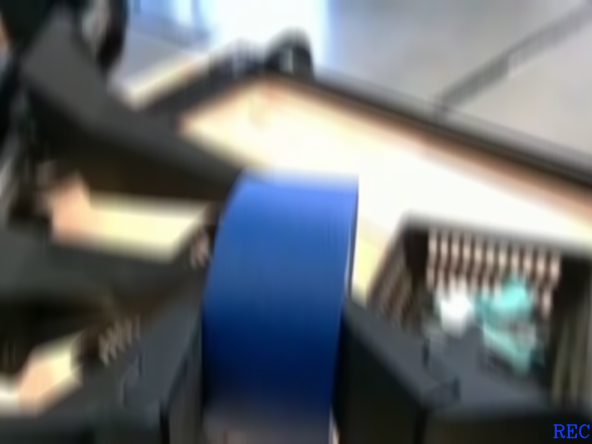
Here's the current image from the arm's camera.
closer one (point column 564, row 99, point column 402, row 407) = Point column 402, row 407
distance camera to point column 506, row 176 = 45 cm
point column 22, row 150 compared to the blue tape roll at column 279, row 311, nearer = The blue tape roll at column 279, row 311
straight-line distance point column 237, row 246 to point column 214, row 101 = 59 cm
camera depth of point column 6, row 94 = 13 cm
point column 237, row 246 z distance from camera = 9 cm
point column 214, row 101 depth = 65 cm
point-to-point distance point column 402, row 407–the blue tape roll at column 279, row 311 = 3 cm
